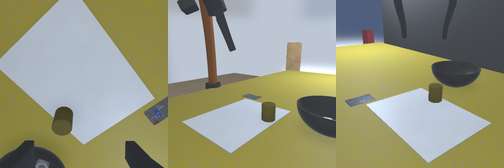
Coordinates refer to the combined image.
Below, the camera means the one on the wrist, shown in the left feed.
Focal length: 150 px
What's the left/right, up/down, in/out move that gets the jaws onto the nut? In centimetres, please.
10.6 left; 17.2 down; 27.8 forward
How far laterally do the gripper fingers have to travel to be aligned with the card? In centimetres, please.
20.9 right
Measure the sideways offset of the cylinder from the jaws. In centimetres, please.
3.8 left
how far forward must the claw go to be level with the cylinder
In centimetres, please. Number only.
18.8
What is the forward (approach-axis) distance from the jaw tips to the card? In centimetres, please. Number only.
24.1
